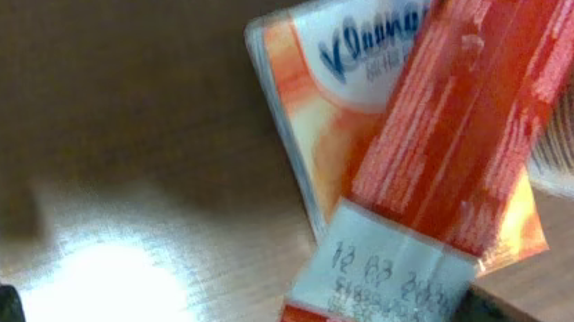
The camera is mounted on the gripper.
Find the depth of the point at <339, 109>.
[A] 372 mm
[B] 97 mm
[C] 190 mm
[D] 728 mm
B
Has the point at <560, 304> got more than 100 mm of space between it and the camera?
[A] Yes
[B] No
A
Estimate the true distance between the point at <560, 304> and the orange pack located at <307, 67>.
[A] 131 mm
[B] 287 mm
A
From the point at <334, 17>, how far is the point at <343, 268>?
[A] 109 mm
[B] 237 mm
[C] 50 mm
[D] 514 mm
C
Say the depth of the point at <378, 94>.
[A] 99 mm
[B] 330 mm
[C] 181 mm
A
distance from camera to the point at <343, 268>?
[A] 42 mm
[B] 88 mm
[C] 20 mm
B
